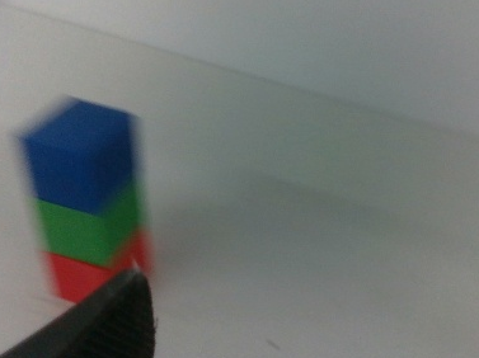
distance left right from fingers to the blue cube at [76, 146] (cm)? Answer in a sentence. Taken left-right from the claw, the blue cube at [76, 146] is located 13.3 cm to the left.
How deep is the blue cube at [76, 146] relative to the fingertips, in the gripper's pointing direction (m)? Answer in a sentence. The fingertips would draw level with the blue cube at [76, 146] after a forward move of 0.206 m.
